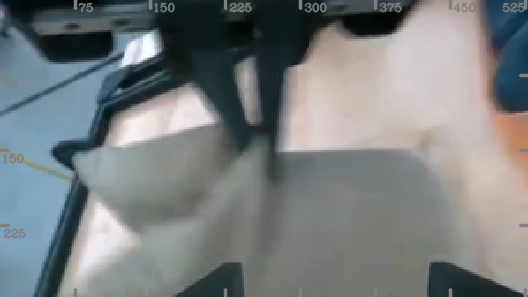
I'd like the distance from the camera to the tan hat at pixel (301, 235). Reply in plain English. Close to 180 mm.
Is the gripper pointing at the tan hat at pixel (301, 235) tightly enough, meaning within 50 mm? Yes.
